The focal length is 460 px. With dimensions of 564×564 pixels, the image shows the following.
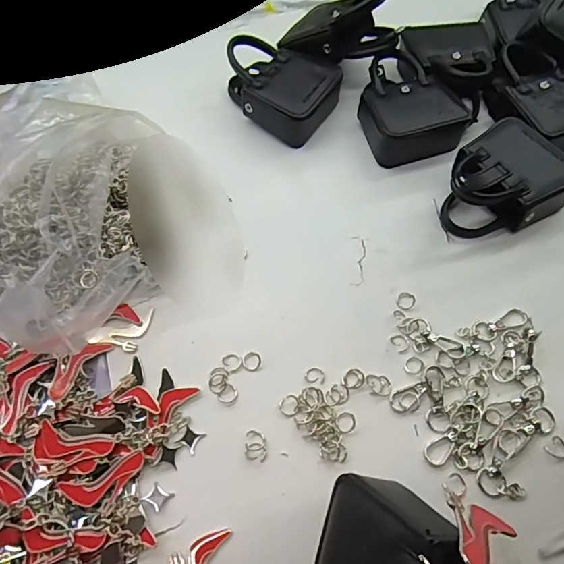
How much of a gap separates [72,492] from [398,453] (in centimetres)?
18.7

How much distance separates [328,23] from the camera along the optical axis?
38.5 cm

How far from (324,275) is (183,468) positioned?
6.26 inches

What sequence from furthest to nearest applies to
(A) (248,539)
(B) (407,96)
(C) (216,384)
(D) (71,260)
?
(B) (407,96) → (D) (71,260) → (C) (216,384) → (A) (248,539)

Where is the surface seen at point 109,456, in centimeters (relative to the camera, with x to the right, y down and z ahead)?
(-10.0, 10.1, 26.5)

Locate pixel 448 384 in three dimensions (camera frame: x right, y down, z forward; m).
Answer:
(0.106, 0.065, 0.289)

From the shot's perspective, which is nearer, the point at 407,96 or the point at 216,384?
the point at 216,384

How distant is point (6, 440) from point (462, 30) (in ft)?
1.606

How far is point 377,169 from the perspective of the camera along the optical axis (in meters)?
0.380

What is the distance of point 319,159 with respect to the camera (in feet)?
1.263

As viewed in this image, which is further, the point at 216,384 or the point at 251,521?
the point at 216,384

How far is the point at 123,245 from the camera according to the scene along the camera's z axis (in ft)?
1.019

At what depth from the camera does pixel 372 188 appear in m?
0.371

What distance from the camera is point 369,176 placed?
37.7 cm

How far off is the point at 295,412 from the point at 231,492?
0.191 ft

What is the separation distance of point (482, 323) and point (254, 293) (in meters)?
0.158

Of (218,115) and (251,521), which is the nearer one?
(251,521)

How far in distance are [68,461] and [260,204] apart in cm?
22.1

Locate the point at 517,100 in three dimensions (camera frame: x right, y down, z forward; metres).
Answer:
(0.190, -0.146, 0.367)

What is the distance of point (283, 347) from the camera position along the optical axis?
0.994 feet

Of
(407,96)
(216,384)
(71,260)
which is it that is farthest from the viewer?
(407,96)

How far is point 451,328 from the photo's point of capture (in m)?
0.306

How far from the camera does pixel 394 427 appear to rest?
27.8cm
